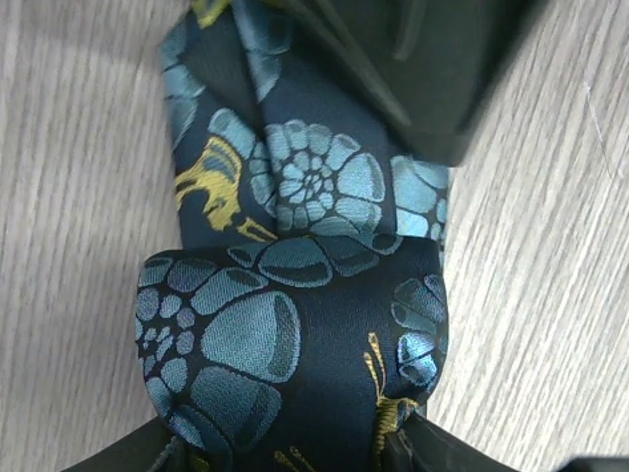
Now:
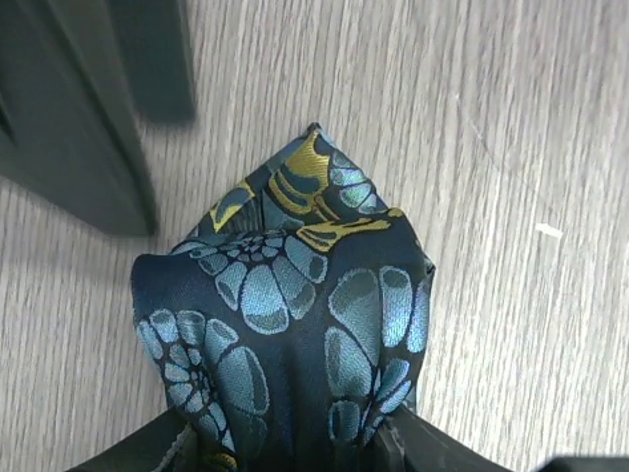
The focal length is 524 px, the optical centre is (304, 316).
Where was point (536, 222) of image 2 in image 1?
out of view
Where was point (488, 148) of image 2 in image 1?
[606, 151]
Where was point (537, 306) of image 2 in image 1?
[614, 321]
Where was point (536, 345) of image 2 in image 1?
[603, 358]
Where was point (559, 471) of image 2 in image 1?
on the gripper
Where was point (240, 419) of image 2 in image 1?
moved
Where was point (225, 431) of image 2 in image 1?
moved
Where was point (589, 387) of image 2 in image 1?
out of view
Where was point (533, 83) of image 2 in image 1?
out of view
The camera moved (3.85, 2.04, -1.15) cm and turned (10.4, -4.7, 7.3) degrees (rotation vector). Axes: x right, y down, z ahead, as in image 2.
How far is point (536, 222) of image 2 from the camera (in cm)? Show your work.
Same point in image 1: out of view, so can't triangulate
Depth ≈ 16.5 cm
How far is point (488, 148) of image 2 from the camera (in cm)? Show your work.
Same point in image 1: (606, 151)
Lens distortion: small
Corrected for the turn = (606, 151) rotated by (-10.4, 4.7, -7.3) degrees = (632, 206)
Shift in x = 632 - 488 = 144 px
Pixels from centre = 632 - 304 = 328 px
Depth = (focal length × move right - pixels from centre × move ahead) / shift = (524 × 3.85 - 328 × (-1.15)) / 144 = (2017.4 - (-377.2)) / 144 = 2394.6 / 144 = 16.6 cm
